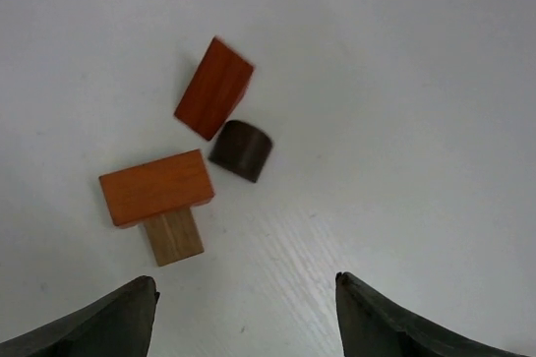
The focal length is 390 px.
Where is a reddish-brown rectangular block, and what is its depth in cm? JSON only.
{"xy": [218, 86], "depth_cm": 23.1}
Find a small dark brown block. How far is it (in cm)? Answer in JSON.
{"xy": [242, 148], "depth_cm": 24.1}
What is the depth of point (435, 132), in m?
0.286
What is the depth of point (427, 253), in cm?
27.9
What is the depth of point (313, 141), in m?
0.268
